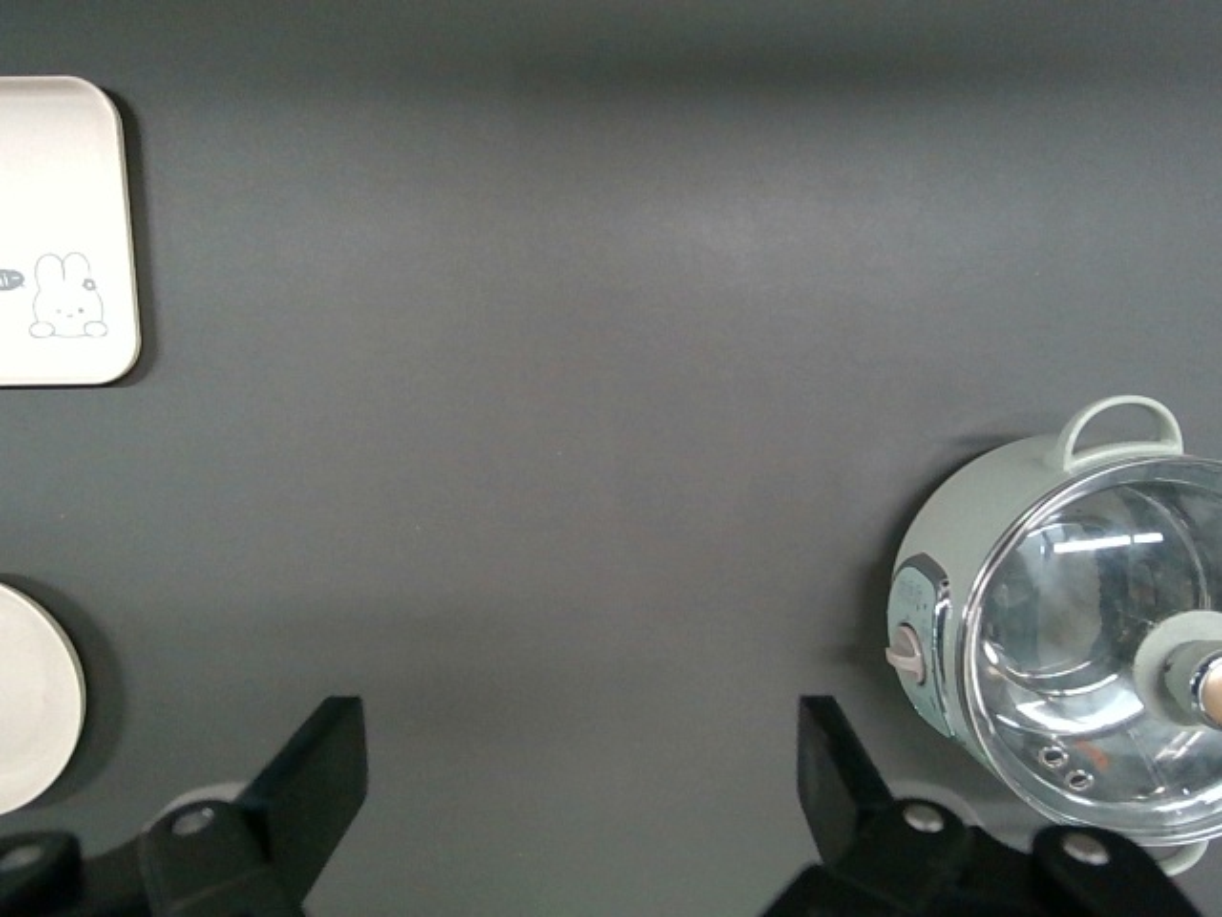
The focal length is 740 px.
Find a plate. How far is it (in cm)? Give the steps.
Position in the image: (23, 698)
Edges: (42, 608), (42, 791)
Apparent span = 791 - 608 = 183 px
True span ~ 15.1 cm
Distance from the camera = focal length * true span / apparent span = 740 * 15.1 / 183 = 61.1 cm
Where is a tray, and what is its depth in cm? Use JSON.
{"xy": [58, 230], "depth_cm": 55.4}
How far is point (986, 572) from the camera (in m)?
0.43
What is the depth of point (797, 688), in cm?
58.9
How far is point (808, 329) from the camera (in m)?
0.56
